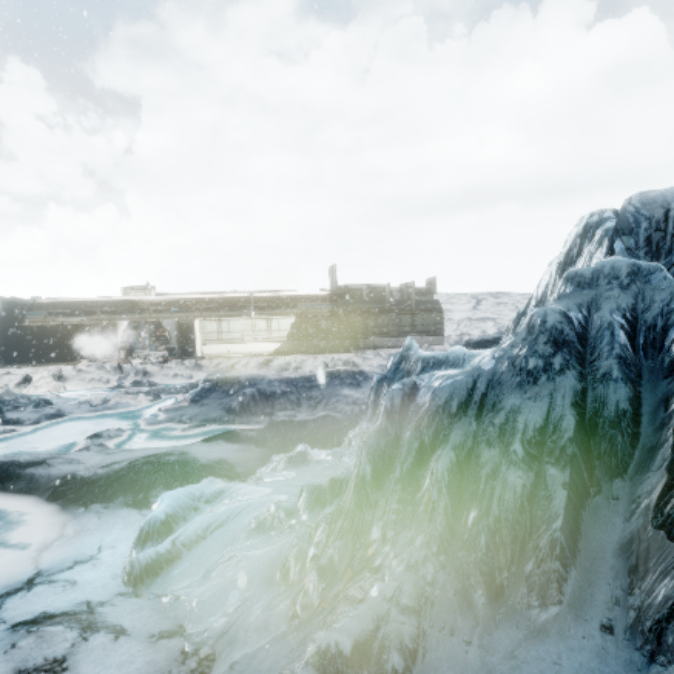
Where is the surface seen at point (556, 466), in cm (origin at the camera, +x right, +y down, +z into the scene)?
(168, 102, 384)

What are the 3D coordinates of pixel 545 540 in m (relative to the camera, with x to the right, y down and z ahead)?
(1.47, 1.46, 3.48)

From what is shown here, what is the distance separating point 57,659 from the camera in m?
4.92

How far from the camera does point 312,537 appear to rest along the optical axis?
5.64m

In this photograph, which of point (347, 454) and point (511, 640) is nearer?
point (511, 640)

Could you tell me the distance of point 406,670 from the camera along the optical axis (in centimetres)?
329

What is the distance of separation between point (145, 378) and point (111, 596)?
23790 millimetres

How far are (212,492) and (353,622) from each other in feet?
19.2

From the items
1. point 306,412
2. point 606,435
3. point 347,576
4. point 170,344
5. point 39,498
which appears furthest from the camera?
point 170,344

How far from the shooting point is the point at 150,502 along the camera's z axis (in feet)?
32.3

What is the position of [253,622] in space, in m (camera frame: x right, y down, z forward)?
(-0.94, 3.22, 5.20)

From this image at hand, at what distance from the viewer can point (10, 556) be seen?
8.15m

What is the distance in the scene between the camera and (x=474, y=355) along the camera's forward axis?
8.46 meters

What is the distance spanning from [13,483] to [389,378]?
958cm

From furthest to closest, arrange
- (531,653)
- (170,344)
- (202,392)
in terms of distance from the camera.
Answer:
(170,344) → (202,392) → (531,653)

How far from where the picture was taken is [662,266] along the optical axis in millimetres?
5042

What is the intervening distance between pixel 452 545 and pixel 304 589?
1996 millimetres

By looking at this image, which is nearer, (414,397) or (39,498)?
(414,397)

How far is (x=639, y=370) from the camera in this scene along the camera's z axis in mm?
4357

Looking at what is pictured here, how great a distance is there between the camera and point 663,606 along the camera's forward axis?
2.94m

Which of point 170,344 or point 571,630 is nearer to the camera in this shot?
point 571,630

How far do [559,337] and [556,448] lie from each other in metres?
1.14

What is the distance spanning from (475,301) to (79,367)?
4624 cm
